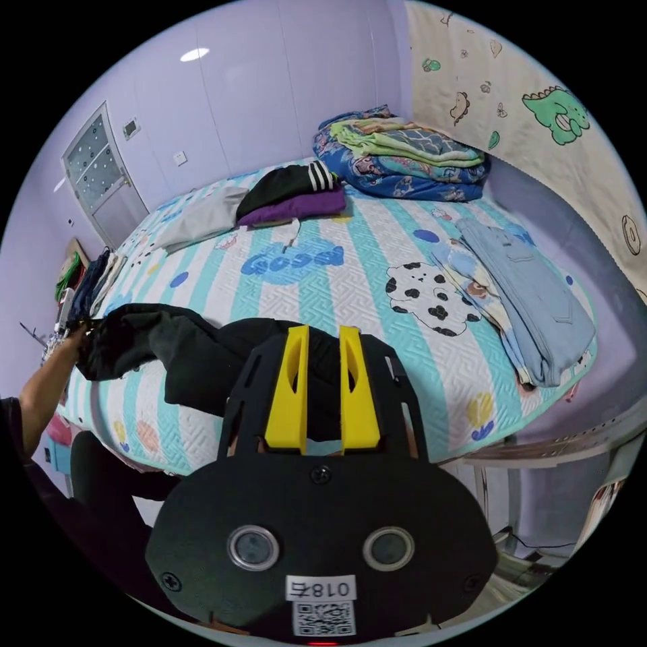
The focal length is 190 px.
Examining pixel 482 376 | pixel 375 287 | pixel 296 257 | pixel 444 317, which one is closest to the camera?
pixel 482 376

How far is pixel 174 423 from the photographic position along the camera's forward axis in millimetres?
257

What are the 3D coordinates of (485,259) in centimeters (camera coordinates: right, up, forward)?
(33.3, 14.8, 29.6)

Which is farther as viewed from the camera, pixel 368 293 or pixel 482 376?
pixel 368 293

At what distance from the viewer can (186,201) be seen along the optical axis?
39.61 inches

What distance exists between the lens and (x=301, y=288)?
1.290 feet

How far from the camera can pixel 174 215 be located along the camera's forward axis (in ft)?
2.88

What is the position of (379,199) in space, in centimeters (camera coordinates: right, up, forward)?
(20.2, 49.7, 60.7)

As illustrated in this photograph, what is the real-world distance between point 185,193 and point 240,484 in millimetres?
2054

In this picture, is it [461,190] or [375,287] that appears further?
[461,190]

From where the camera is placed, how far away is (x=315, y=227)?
20.77 inches

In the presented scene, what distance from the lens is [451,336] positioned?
0.29m

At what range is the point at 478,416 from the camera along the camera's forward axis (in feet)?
0.74

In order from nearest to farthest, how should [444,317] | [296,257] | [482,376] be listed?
[482,376]
[444,317]
[296,257]

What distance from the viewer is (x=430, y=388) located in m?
0.25

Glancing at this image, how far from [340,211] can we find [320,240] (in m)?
0.14

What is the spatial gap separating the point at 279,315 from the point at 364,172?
0.59 metres

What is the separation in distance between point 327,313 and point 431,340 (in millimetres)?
193

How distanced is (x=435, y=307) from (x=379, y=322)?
0.403 feet

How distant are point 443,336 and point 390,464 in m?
0.31

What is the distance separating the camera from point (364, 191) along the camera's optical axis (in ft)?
2.02

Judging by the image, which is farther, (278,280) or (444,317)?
(278,280)

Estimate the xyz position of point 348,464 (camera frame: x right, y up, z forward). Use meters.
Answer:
(0.007, -0.040, 0.048)
